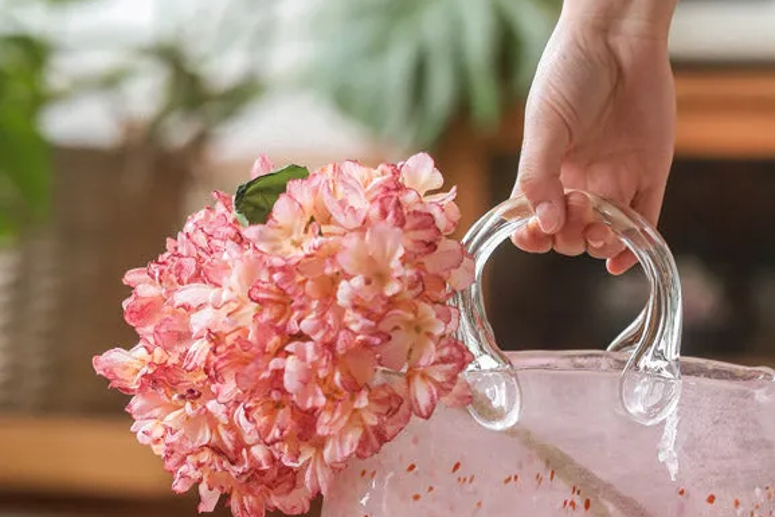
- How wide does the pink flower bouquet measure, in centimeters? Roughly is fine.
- 18 cm.
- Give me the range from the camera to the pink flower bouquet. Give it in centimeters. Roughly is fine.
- 108 cm.
